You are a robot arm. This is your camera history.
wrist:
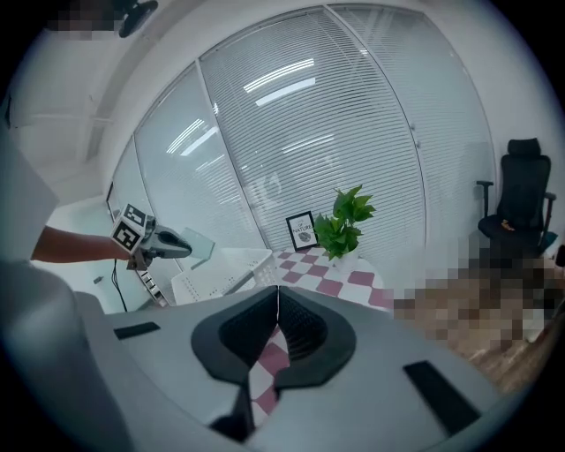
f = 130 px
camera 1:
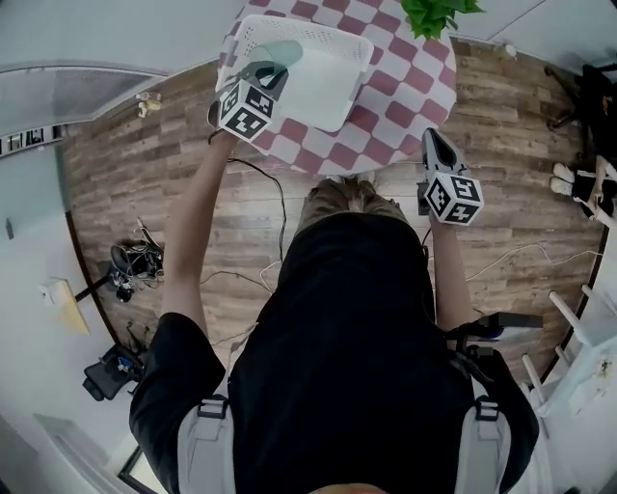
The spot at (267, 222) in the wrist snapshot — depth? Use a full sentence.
The estimated depth of the spot at (267, 222) in the wrist snapshot from the camera is 85.3 cm.
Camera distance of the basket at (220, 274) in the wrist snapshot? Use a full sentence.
From the look of it, the basket at (220, 274) in the wrist snapshot is 54.8 cm from the camera.
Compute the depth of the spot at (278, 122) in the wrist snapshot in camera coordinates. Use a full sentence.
Seen from the camera, the spot at (278, 122) in the wrist snapshot lies at a depth of 65.6 cm.
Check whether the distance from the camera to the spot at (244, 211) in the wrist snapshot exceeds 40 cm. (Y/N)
Y
